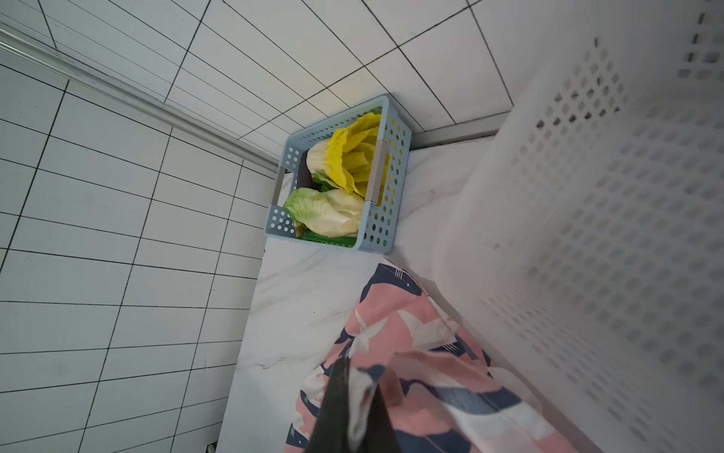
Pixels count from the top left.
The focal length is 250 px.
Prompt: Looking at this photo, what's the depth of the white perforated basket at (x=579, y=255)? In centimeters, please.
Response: I'd estimate 23.6 cm.

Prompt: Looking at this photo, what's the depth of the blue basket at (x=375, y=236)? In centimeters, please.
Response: I'd estimate 35.1 cm.

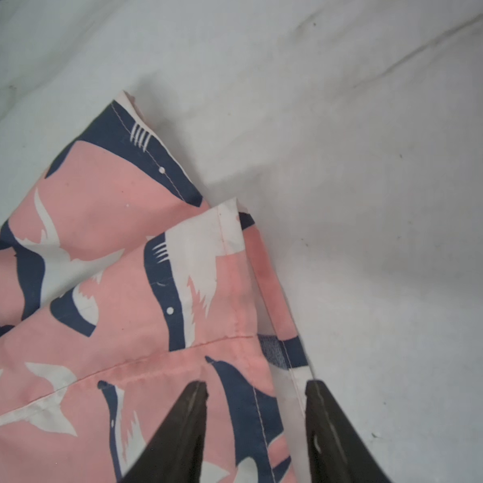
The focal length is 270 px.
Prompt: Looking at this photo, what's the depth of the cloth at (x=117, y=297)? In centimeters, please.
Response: I'd estimate 15.9 cm.

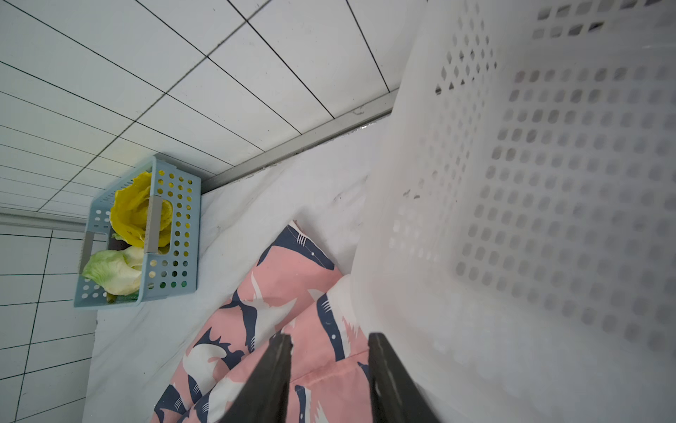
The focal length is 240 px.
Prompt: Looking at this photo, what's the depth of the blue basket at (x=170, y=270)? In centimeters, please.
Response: I'd estimate 35.3 cm.

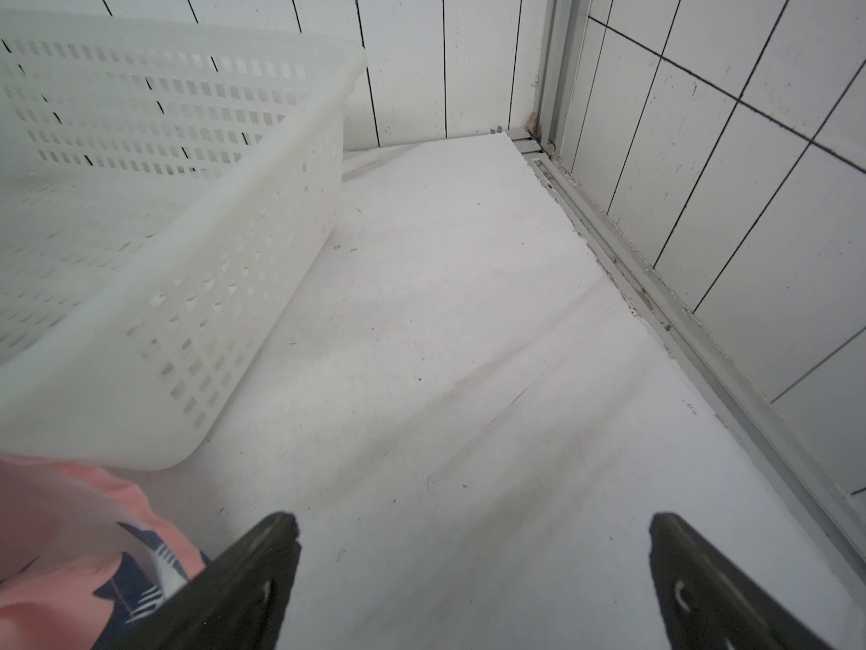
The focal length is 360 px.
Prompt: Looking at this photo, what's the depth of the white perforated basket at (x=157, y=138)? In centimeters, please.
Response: I'd estimate 29.5 cm.

